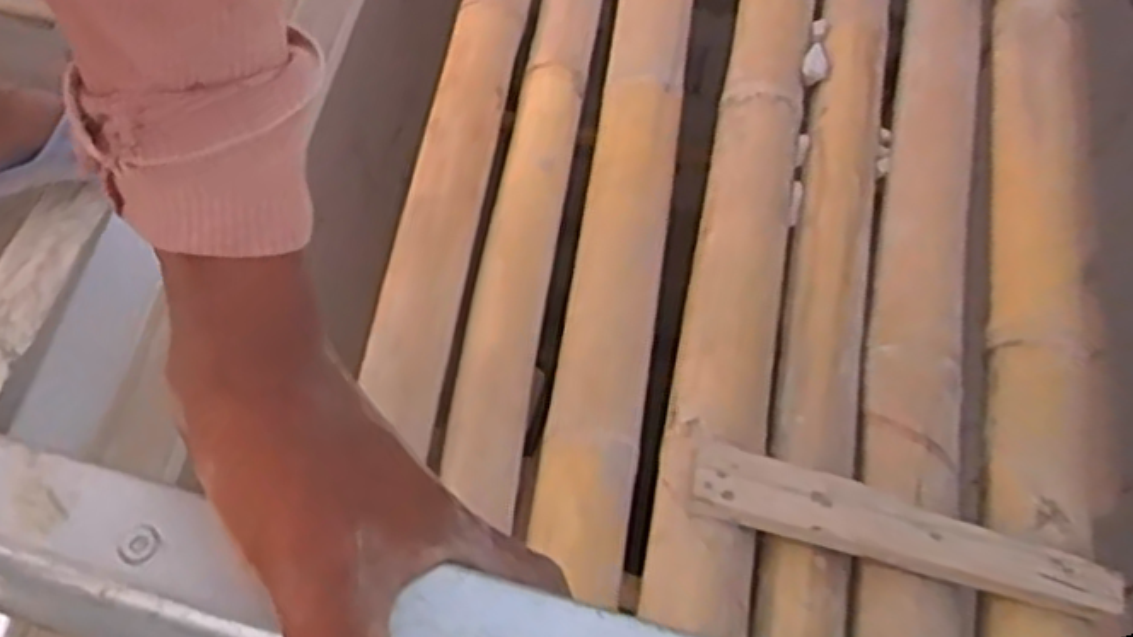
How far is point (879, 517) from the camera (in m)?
0.703
